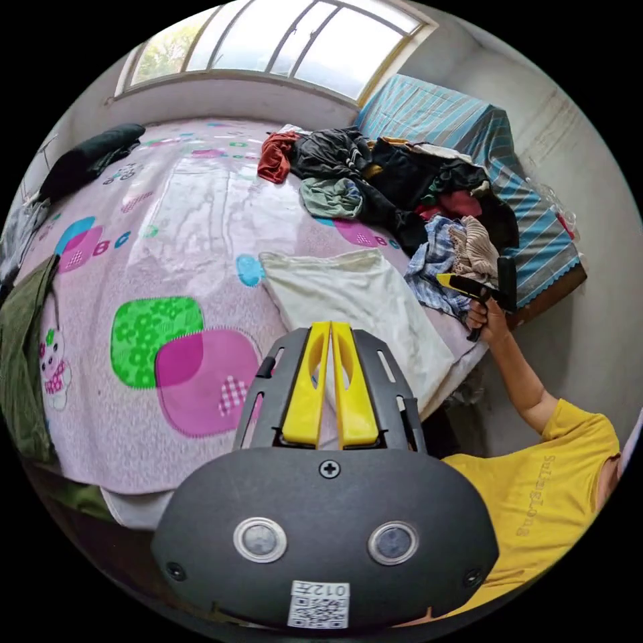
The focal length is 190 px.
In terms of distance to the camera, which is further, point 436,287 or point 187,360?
point 436,287

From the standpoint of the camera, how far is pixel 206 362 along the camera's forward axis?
0.256 metres

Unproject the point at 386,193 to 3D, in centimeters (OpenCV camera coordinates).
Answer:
(32.7, -69.1, 81.3)

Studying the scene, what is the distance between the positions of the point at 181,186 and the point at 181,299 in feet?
1.606

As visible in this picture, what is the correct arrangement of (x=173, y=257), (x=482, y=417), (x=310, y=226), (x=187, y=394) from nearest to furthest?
(x=187, y=394), (x=173, y=257), (x=310, y=226), (x=482, y=417)

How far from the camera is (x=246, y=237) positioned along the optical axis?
1.345 feet

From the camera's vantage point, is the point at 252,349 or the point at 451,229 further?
the point at 451,229

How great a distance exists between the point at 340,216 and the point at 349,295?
0.370m

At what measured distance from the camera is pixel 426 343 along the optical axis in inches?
17.46

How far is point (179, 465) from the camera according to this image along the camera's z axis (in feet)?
0.555

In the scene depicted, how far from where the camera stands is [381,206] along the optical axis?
24.79 inches

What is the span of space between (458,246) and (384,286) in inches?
16.67

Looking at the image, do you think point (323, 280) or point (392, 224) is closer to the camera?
point (323, 280)

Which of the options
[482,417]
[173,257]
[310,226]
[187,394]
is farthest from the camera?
[482,417]

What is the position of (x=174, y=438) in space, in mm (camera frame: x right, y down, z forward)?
(-208, 155, 185)

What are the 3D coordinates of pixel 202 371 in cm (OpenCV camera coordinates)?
(-18.3, 6.7, 24.7)

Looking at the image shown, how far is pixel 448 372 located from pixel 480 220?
0.894m

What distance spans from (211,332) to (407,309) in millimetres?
450

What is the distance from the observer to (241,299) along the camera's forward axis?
32.9cm

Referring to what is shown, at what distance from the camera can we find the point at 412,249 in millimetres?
667

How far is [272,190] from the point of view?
1.829ft

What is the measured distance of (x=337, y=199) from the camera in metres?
0.637

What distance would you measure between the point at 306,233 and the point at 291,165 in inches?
21.06
